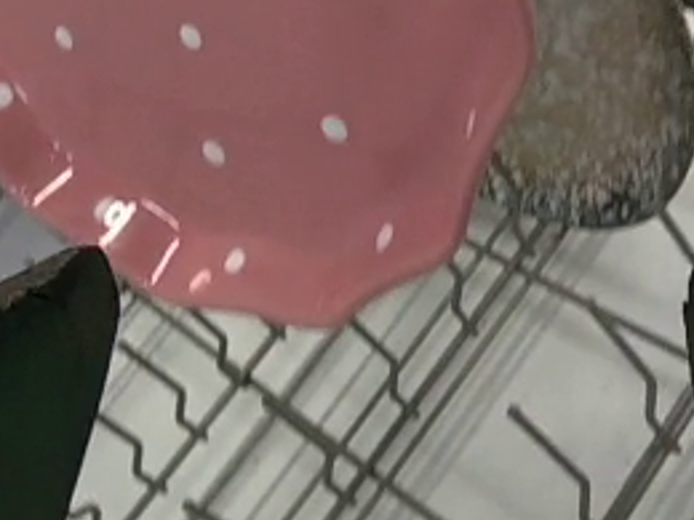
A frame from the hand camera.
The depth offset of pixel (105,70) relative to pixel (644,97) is -8.1 cm.
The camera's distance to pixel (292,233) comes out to 26.5 cm.
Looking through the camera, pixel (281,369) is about 52.1 cm away.
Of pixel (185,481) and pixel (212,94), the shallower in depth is pixel (212,94).
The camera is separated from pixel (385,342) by 51.4 cm.
